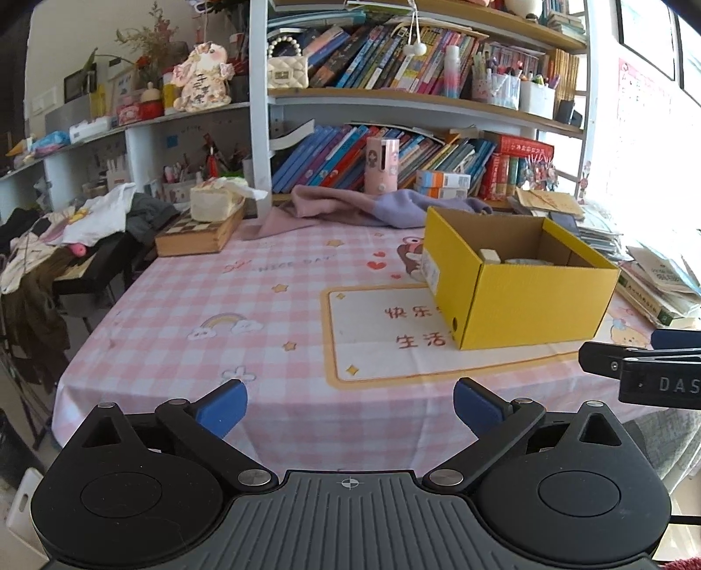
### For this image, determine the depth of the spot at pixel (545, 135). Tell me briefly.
Looks like 0.938m.

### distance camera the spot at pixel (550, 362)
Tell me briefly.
Estimated at 0.362m.

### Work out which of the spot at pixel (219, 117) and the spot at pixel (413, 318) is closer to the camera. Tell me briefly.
The spot at pixel (413, 318) is nearer the lens.

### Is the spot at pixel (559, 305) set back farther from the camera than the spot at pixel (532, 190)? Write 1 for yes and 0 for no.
0

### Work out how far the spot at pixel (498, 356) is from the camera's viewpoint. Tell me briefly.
Depth: 0.374m.

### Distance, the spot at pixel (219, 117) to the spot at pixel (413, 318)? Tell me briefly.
I'd say 0.932m.

